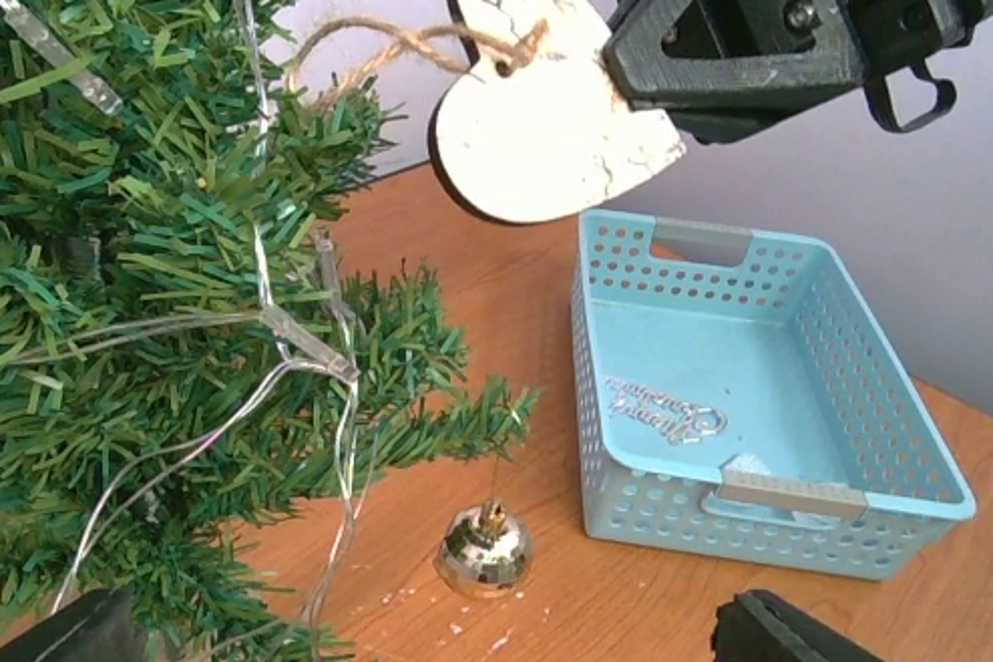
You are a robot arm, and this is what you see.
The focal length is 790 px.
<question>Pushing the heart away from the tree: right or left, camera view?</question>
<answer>right</answer>
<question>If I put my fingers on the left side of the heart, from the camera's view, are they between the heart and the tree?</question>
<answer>yes</answer>
